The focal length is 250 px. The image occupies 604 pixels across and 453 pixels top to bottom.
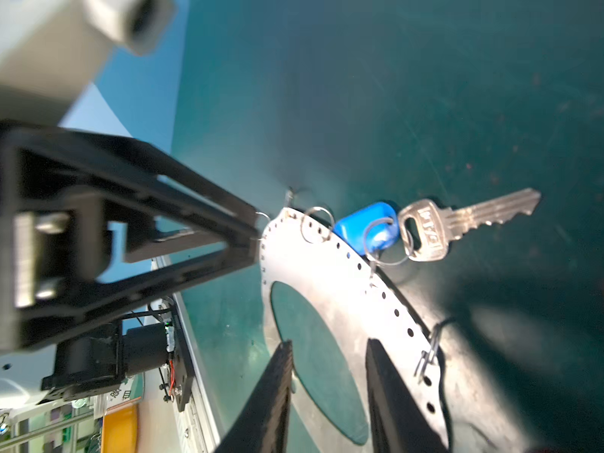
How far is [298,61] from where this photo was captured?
0.192m

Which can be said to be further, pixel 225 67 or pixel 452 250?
pixel 225 67

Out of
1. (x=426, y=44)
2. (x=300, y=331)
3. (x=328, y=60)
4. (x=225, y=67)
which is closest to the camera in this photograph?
(x=426, y=44)

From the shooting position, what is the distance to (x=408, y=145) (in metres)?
0.117

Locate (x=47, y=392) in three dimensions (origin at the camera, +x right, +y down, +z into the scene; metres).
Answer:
(-0.279, 0.171, 0.328)

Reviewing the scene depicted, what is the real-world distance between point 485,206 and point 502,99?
3.8 centimetres

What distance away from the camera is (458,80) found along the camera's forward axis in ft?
0.321

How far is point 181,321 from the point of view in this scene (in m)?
0.453

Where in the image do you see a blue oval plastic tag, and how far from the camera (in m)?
(370, 229), 0.131 m

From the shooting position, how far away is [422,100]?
0.111 meters

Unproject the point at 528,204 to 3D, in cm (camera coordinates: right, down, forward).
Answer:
(7.8, -0.7, 8.0)

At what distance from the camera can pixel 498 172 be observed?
0.087 metres

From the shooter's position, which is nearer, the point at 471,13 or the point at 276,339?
the point at 471,13

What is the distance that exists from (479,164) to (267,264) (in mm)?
173

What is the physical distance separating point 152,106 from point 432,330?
65.1 centimetres

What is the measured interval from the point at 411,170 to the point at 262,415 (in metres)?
0.104

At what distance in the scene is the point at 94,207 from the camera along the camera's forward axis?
9.1cm

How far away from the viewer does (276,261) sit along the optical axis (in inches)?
8.36
